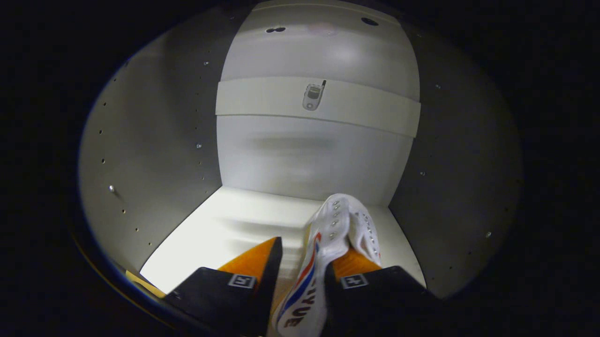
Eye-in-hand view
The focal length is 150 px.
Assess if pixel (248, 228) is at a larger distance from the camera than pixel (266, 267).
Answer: yes
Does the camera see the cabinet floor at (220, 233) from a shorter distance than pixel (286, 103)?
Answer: yes
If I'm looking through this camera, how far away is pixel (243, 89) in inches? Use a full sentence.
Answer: The scene depth at pixel (243, 89) is 7.5 in.
